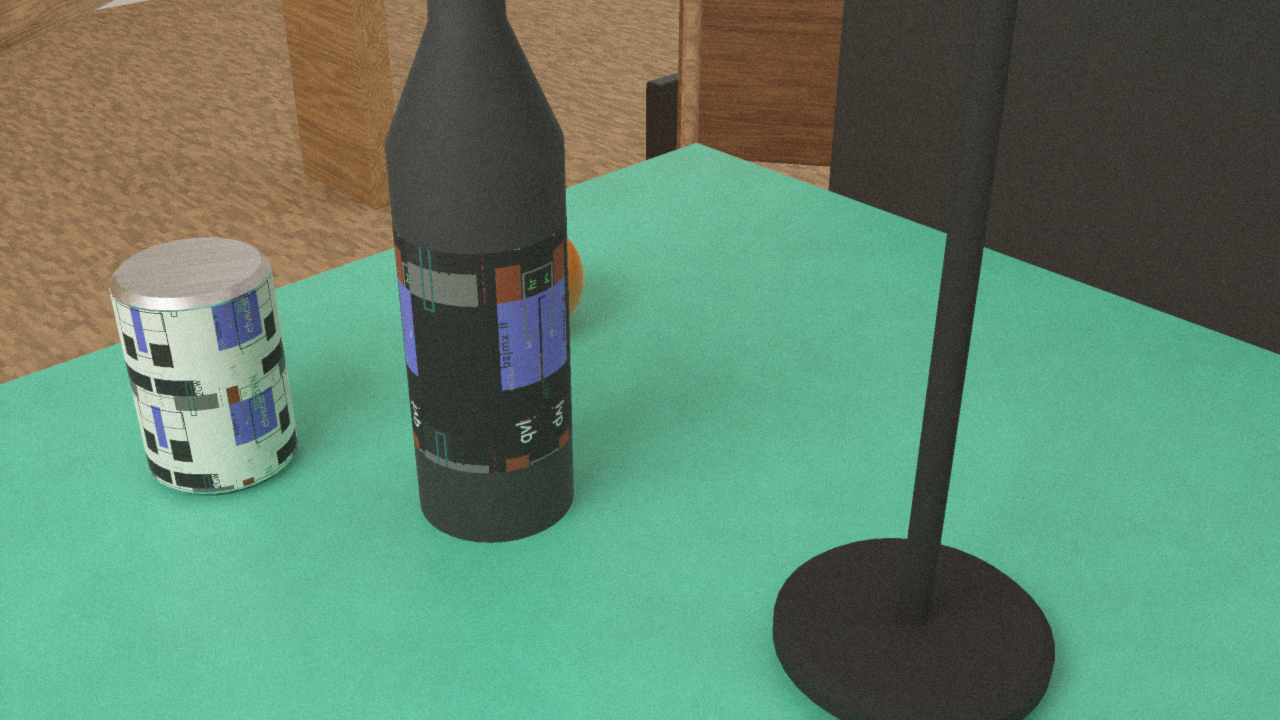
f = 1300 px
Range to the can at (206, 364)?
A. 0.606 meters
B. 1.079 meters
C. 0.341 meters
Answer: A
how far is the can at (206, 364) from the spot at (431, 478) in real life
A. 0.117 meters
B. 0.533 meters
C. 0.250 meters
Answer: A
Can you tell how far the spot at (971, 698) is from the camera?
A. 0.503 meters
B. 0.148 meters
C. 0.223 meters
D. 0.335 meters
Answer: A
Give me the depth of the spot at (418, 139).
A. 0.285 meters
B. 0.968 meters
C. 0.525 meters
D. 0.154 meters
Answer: C
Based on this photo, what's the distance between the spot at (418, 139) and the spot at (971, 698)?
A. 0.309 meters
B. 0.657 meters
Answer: A
